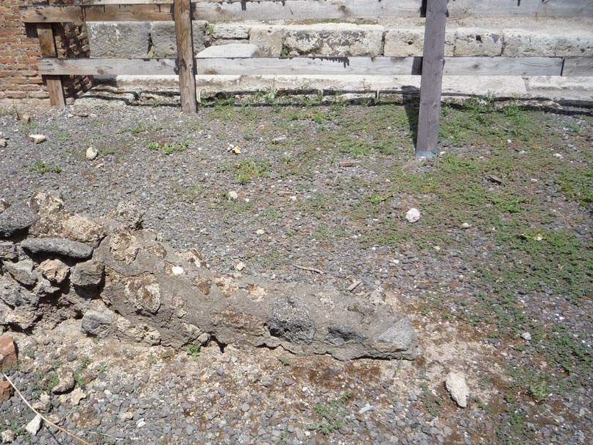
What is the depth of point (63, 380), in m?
2.187
